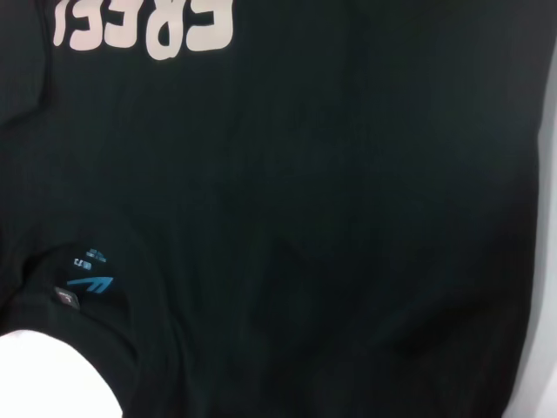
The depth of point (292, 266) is 24.5 centimetres.
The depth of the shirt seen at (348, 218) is 23.1 centimetres.
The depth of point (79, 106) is 35.9 centimetres.
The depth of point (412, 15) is 22.3 centimetres.
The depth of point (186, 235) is 28.7 centimetres.
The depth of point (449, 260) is 20.4 centimetres.
